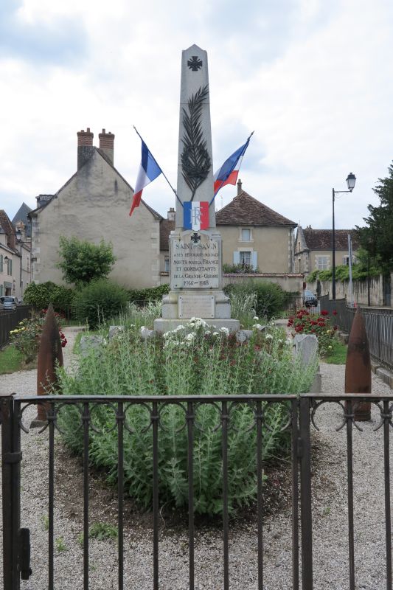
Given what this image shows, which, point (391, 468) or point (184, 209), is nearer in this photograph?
point (391, 468)

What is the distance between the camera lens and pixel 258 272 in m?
30.9

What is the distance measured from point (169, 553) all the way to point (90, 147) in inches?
1031

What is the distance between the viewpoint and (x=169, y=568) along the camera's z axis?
2848 mm

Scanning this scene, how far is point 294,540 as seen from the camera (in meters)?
2.41

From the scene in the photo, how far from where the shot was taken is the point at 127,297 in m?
19.2

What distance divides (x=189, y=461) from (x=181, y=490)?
2.79ft

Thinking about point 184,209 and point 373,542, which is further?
point 184,209

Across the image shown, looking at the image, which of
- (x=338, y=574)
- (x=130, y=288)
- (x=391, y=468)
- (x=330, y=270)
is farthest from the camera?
(x=330, y=270)

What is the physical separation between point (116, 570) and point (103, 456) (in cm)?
86

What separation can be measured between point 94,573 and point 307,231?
2511 inches

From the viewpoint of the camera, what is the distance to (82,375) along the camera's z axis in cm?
452

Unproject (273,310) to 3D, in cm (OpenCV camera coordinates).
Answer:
(324, 67, 2072)

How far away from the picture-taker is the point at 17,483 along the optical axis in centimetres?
236

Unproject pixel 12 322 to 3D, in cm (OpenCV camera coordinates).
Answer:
(-527, 79, 1401)

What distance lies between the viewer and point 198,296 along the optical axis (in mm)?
9852

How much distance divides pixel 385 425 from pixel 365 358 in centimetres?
361

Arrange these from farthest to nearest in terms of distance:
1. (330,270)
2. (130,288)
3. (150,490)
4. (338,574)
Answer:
(330,270), (130,288), (150,490), (338,574)

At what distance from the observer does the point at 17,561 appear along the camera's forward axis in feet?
8.00

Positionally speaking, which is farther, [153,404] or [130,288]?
[130,288]

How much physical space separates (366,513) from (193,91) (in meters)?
8.90

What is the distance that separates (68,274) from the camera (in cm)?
2450

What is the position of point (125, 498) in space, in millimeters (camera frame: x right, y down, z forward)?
(-515, 1485, 3566)
